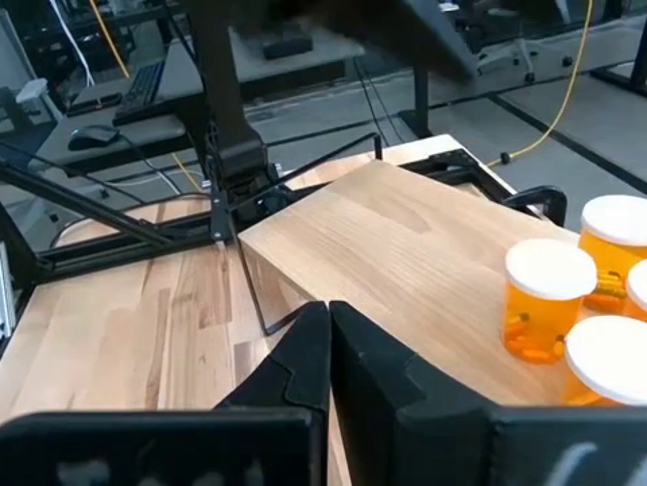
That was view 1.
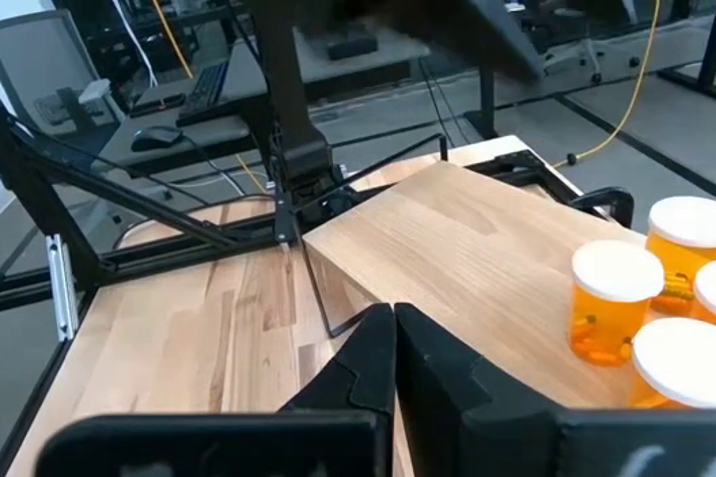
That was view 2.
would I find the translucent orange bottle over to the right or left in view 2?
right
